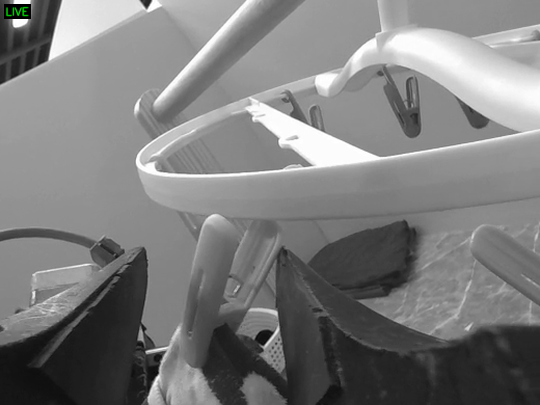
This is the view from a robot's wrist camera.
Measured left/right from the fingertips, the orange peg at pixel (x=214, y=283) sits 0.1 in to the right.
